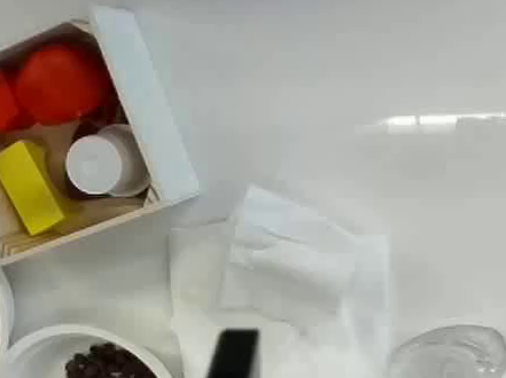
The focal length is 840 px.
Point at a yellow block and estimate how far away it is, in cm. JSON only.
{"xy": [20, 166], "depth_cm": 57.2}
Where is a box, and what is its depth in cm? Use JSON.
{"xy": [111, 29], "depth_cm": 53.1}
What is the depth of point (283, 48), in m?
0.553
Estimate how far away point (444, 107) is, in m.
0.540
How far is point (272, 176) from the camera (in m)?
0.573
